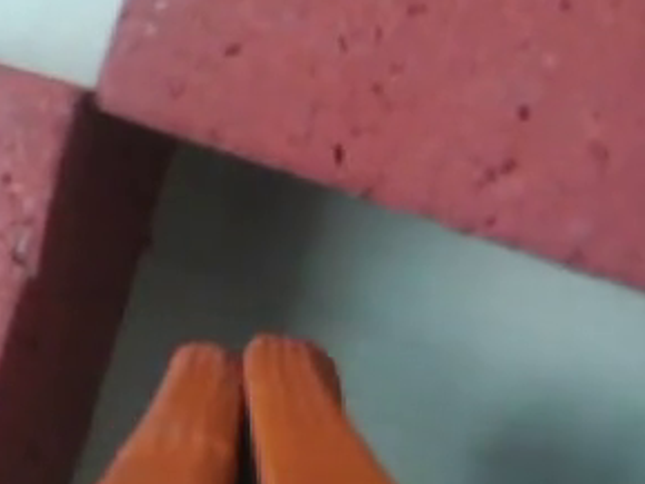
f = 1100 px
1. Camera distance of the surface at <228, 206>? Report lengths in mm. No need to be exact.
161
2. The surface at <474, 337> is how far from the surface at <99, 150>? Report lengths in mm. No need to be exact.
62
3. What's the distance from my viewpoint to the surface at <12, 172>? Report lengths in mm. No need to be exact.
116
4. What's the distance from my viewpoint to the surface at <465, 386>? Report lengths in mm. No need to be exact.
160
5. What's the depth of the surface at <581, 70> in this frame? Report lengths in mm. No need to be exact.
111
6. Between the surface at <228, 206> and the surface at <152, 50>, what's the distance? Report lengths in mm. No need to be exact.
49
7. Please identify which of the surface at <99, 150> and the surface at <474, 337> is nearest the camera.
surface at <99, 150>
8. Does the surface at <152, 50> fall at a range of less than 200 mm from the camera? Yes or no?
yes
